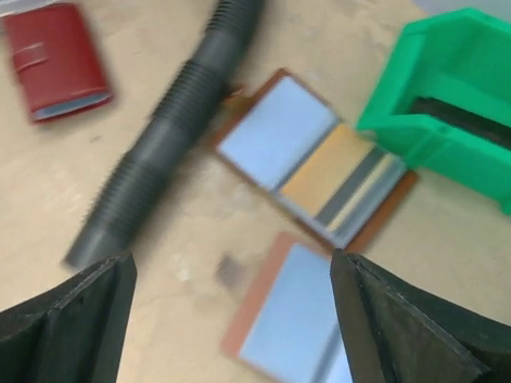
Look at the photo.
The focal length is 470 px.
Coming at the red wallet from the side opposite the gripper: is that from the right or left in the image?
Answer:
left
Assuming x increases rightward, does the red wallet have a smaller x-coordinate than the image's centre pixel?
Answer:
yes
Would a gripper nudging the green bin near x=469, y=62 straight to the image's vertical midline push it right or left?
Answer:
left
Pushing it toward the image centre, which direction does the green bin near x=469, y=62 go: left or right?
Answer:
left
